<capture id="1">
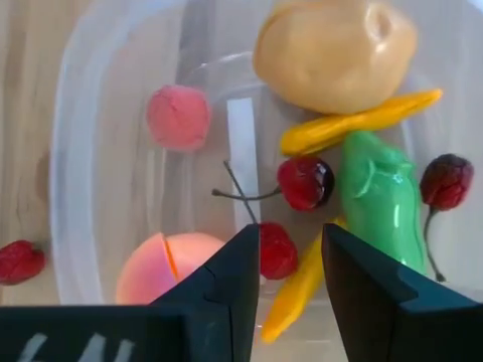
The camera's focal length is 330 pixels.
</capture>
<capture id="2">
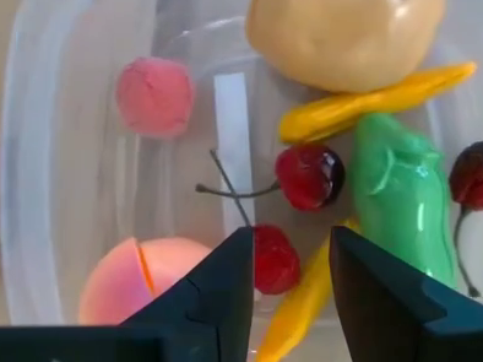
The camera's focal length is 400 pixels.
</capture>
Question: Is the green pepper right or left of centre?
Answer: right

